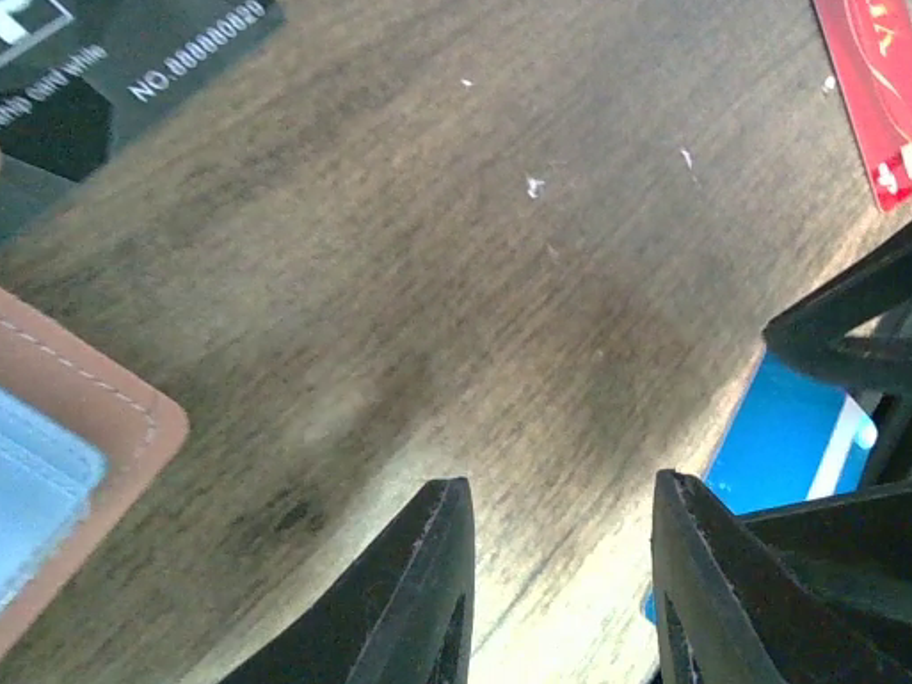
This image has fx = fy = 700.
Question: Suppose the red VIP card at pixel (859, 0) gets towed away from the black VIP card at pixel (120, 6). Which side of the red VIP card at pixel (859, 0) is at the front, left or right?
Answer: Right

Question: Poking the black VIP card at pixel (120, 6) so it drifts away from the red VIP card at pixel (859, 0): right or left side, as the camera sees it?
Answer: Right

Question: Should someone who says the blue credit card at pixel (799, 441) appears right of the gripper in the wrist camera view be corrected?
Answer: No

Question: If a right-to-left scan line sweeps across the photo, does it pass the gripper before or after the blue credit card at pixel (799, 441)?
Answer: After

